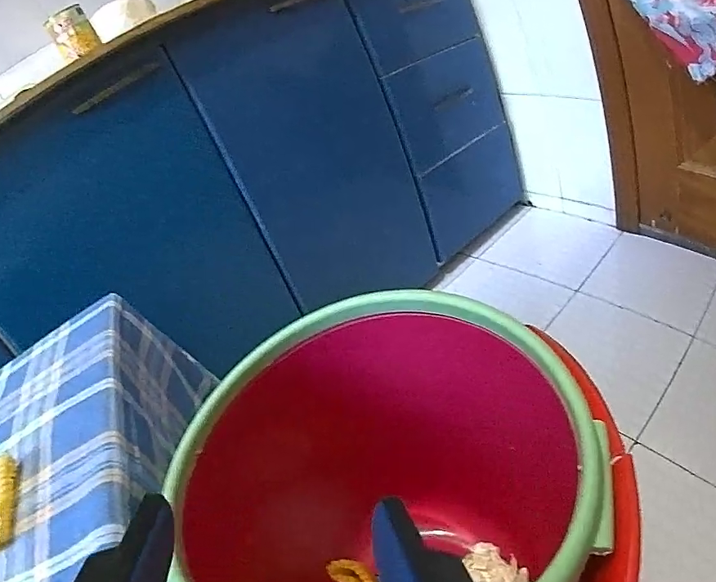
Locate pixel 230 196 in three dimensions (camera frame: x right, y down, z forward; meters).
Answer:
(-0.213, -0.166, 0.833)

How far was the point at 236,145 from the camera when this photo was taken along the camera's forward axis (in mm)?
819

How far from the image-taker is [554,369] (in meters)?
0.260

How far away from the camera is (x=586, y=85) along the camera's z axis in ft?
3.411

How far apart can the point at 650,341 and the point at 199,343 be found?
34.60 inches

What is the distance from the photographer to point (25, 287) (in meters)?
0.640

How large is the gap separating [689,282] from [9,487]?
48.93 inches

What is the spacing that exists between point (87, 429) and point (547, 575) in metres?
0.302

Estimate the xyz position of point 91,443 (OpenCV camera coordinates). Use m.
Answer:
(-0.177, 0.098, 0.289)

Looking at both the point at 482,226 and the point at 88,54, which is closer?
the point at 88,54

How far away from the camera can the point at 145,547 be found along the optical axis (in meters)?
0.081

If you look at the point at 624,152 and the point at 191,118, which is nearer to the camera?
the point at 191,118

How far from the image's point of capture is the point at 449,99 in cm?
111.3

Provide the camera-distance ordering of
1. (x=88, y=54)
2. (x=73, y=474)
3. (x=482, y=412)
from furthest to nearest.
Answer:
(x=88, y=54)
(x=482, y=412)
(x=73, y=474)

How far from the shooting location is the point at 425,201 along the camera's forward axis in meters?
1.138

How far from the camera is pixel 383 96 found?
3.255 ft

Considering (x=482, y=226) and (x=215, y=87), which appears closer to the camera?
(x=215, y=87)

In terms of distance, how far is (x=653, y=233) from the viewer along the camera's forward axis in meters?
1.116

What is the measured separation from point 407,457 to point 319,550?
0.108 metres

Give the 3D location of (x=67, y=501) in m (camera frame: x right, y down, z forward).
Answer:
(-0.178, 0.126, 0.252)

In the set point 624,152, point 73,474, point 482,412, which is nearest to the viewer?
point 73,474

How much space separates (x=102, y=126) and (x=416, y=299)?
595mm

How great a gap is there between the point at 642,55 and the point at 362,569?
1086mm
